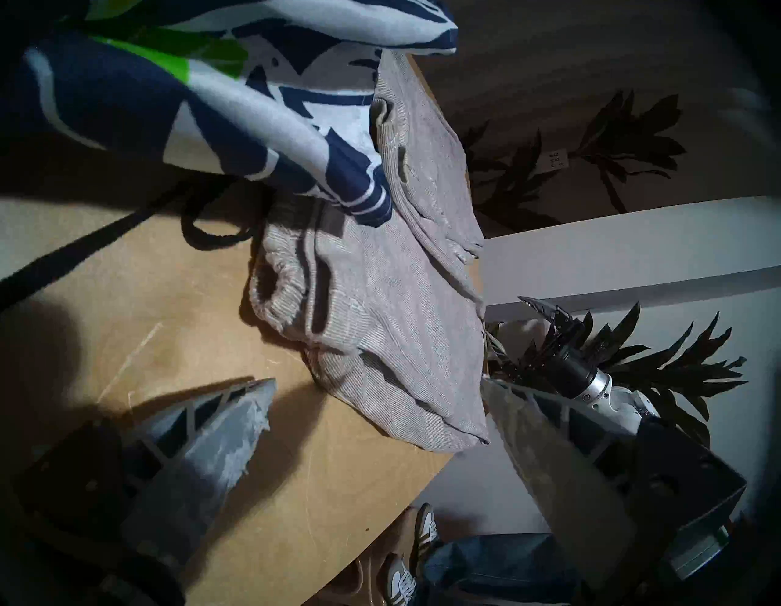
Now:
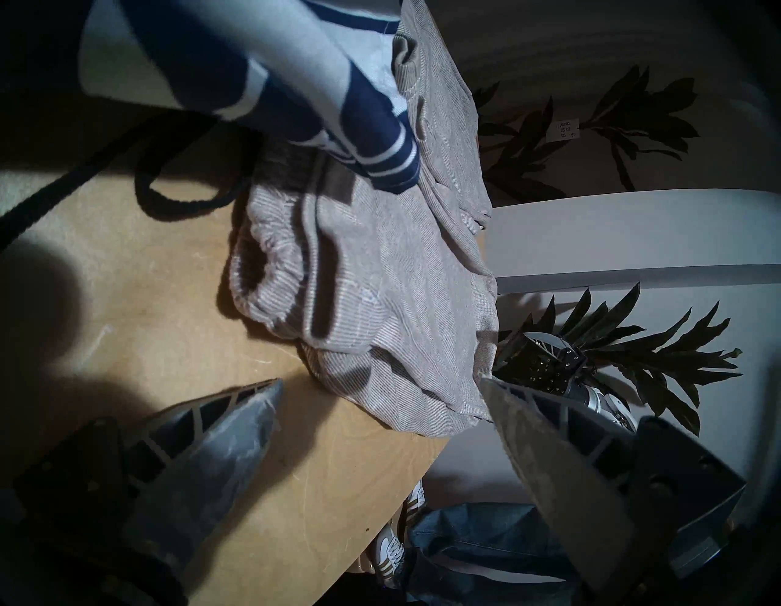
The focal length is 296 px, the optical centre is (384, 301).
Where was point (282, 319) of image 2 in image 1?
[289, 323]
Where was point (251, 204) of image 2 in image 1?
[266, 239]
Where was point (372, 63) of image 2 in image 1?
[353, 130]
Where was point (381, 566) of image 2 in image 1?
[393, 600]
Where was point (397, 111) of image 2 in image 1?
[374, 165]
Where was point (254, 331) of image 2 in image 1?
[267, 337]
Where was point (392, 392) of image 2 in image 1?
[386, 399]
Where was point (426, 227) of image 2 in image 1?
[414, 256]
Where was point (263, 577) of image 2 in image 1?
[269, 554]
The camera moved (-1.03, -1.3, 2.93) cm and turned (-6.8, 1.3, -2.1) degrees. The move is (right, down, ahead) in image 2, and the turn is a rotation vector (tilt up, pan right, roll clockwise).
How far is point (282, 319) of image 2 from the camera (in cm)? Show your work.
Match in image 1: (289, 323)
Lens distortion: small
Corrected for the turn = (289, 323) rotated by (6.8, -1.3, 2.1) degrees = (282, 284)
Shift in y = 284 - 319 = -35 px
Pixels from centre = 284 - 301 = -17 px
Depth = (focal length · move down - pixels from centre · move ahead) / shift = (296 · (-1.3) - (-17) · 2.93) / (-35) = (-384.8 - (-49.81)) / (-35) = -334.99 / (-35) = 9.6 cm
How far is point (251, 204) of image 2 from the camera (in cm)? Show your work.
Match in image 1: (266, 239)
Lens distortion: small
Corrected for the turn = (266, 239) rotated by (6.8, -1.3, 2.1) degrees = (257, 196)
Shift in y = 196 - 204 = -8 px, too small to triangulate
Estimated depth ≈ 9.6 cm
